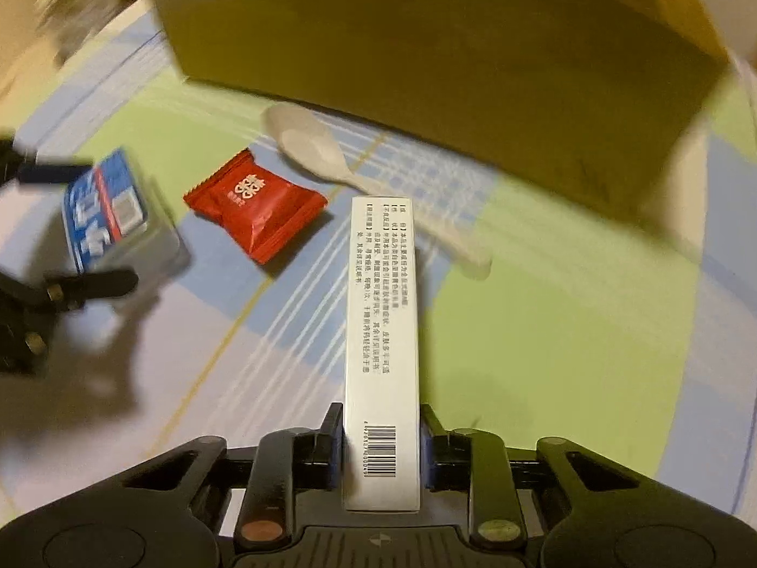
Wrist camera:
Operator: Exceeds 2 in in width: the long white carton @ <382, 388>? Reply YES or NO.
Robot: NO
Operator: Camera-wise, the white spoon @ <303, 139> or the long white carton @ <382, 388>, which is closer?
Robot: The long white carton is the nearer one.
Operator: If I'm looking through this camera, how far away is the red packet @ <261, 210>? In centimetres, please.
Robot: I'd say 18.9 cm.
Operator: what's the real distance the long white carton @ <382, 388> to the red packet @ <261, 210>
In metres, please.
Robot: Best guess: 0.114 m.
